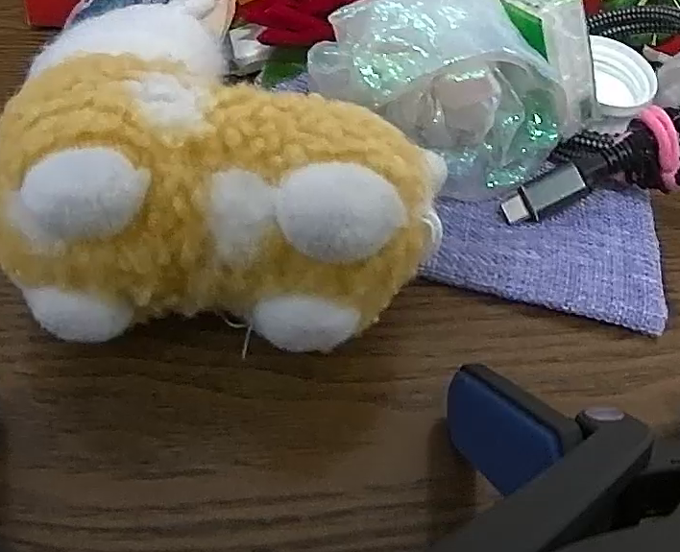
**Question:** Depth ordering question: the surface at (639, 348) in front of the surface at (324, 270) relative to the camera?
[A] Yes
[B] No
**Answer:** [B]

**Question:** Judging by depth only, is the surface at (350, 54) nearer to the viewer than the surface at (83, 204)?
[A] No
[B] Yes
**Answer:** [A]

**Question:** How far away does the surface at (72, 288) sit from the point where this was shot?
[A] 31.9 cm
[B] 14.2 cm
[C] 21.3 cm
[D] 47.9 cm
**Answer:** [B]

